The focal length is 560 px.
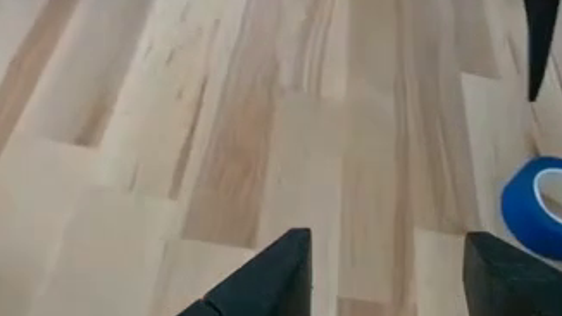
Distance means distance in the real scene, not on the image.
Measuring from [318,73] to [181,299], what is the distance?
180mm

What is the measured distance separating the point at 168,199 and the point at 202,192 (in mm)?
18

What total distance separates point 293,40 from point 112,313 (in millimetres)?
219

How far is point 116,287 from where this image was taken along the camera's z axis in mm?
266

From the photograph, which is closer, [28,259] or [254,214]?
[28,259]

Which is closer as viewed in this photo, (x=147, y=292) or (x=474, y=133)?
(x=147, y=292)

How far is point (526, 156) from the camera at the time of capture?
0.371m

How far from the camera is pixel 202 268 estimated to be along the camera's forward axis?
0.279 metres

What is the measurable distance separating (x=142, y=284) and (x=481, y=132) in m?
0.243

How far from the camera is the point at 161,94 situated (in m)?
0.341

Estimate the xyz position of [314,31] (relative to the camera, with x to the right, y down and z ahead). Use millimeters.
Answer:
(25, -90, 403)

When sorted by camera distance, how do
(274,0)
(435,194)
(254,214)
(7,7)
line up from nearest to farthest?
(254,214) < (435,194) < (7,7) < (274,0)

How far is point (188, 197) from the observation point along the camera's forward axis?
11.87 inches

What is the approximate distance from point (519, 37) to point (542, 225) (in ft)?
0.682

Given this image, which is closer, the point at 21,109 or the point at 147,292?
the point at 147,292

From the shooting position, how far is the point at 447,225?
32.3cm

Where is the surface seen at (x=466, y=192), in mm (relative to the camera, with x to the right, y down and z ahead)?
(117, 22, 341)

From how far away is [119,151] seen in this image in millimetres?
311

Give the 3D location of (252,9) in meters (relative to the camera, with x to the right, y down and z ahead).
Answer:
(-0.019, -0.105, 0.404)

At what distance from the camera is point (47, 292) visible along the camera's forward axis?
25.9 cm

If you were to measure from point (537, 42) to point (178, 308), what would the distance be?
0.743 ft

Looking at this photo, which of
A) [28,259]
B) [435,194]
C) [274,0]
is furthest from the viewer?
[274,0]

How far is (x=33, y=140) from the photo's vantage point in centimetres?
30.6
